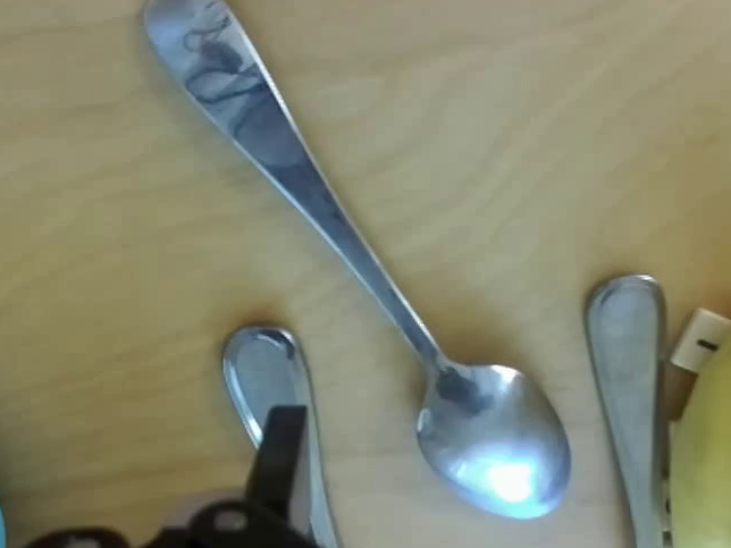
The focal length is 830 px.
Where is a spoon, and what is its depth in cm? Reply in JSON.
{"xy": [489, 429], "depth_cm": 25.9}
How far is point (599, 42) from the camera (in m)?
0.233
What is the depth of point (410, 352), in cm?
26.1
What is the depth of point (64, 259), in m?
0.250
